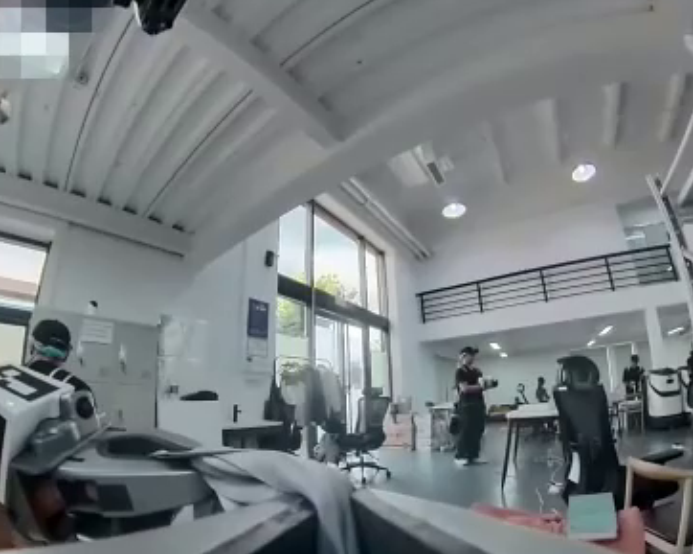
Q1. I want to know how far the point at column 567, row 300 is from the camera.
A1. 538.7 cm.

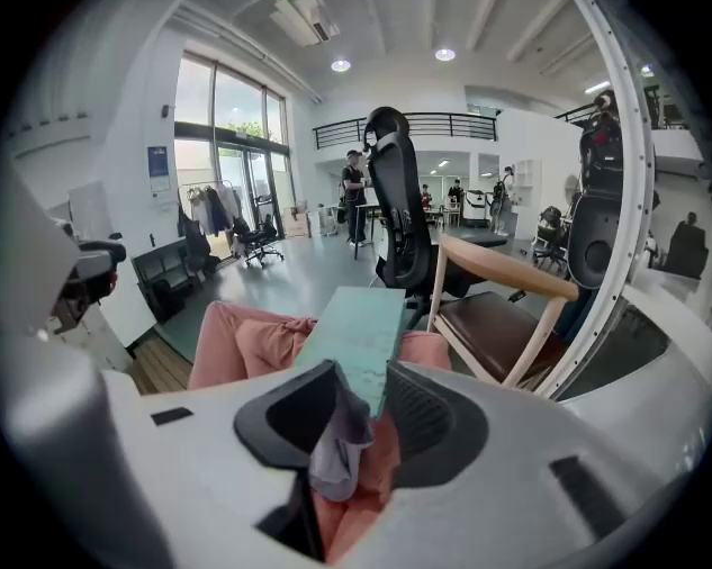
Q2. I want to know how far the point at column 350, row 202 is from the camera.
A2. 265.0 cm.

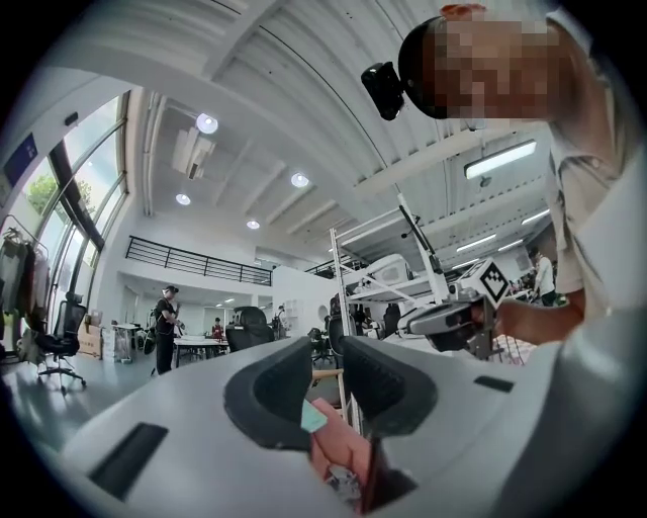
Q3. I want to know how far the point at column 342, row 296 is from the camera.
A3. 102.5 cm.

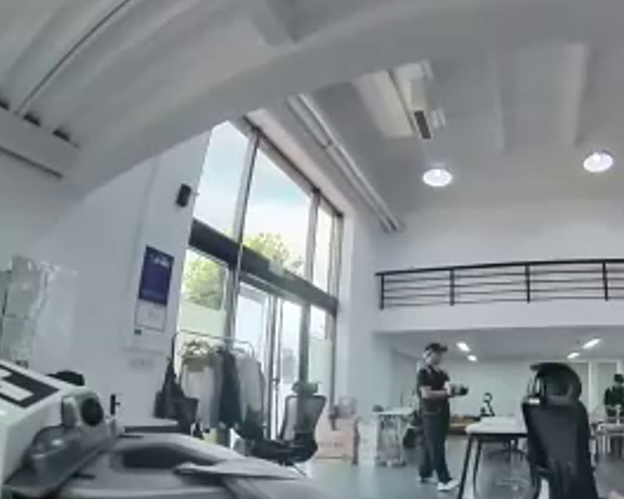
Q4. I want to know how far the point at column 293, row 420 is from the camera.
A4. 343.3 cm.

